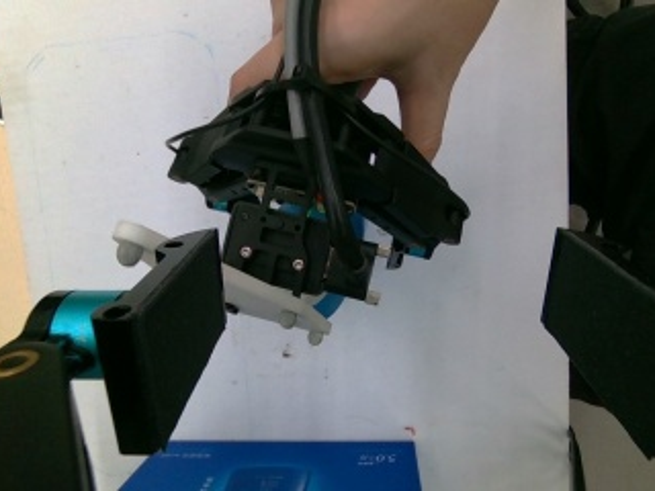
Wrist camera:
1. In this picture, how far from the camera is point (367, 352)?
16.2 inches
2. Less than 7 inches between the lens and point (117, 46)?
no
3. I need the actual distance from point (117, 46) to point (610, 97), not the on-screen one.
17.9 inches
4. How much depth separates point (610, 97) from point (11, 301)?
2.4 inches
